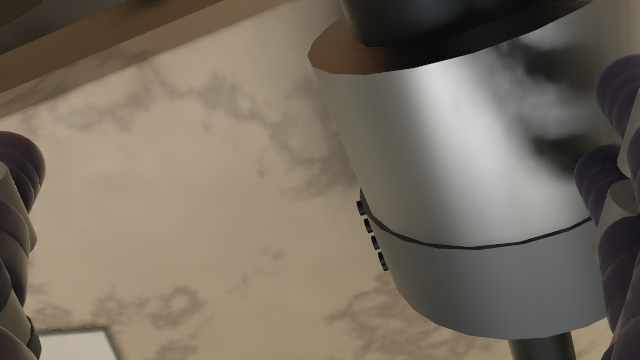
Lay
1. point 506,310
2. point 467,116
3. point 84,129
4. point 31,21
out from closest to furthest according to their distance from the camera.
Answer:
point 467,116
point 506,310
point 84,129
point 31,21

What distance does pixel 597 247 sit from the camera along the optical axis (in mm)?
116

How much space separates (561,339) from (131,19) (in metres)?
0.365

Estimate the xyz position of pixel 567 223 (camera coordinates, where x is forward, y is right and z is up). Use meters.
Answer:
(0.147, 0.070, -0.012)

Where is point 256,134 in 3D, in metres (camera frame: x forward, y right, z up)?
(0.245, -0.030, 0.021)

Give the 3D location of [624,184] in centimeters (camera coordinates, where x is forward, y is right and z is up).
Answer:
(11.4, 6.6, -0.1)

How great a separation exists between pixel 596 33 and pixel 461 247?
6.8 cm

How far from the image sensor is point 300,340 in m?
0.322

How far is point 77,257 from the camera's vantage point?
0.928 ft

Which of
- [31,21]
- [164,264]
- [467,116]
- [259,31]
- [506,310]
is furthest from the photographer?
[31,21]

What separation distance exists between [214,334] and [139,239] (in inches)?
3.18

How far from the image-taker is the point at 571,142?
0.136 m

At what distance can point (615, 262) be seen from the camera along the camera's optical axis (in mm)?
99

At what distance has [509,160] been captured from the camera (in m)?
0.137

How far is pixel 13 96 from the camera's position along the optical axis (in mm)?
270

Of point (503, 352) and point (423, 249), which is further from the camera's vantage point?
point (503, 352)

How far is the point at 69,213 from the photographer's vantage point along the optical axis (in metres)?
0.267

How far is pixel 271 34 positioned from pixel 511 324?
0.474ft

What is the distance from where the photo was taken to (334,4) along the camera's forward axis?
0.213 meters

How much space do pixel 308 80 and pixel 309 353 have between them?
0.182m

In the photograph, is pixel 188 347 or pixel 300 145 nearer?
pixel 300 145

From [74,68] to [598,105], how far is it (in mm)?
245

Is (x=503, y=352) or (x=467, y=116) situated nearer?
(x=467, y=116)
